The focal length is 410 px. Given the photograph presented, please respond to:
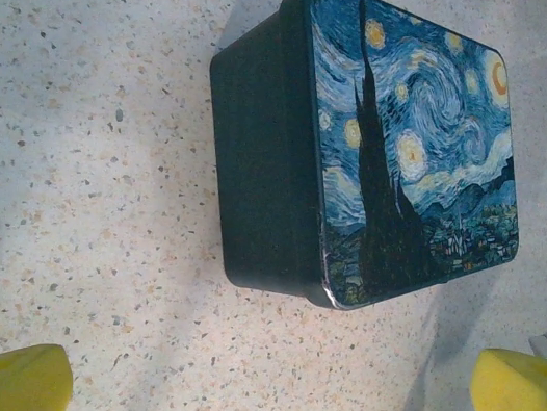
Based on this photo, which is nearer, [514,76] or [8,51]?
[8,51]

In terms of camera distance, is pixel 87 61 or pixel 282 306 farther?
pixel 282 306

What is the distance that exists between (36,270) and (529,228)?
0.485 metres

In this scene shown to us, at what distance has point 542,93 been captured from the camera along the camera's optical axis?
50.7cm

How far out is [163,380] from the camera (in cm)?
18.2

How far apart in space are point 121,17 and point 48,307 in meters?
0.130

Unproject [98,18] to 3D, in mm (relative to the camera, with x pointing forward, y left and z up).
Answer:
(176, 77, 82)

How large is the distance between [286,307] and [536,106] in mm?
441

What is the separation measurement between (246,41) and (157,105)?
0.051m

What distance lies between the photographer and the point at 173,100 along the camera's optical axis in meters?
0.196

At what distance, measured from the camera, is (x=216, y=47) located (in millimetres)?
214

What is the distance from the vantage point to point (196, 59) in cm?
20.5

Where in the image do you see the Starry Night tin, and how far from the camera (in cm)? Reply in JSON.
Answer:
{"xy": [410, 147], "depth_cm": 18.5}

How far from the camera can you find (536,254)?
462mm

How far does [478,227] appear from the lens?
0.222m

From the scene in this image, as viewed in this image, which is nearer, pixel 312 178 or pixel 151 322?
pixel 312 178

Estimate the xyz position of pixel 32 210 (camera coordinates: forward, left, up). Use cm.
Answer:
(15.4, 9.4, -0.2)

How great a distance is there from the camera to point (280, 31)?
0.528 feet
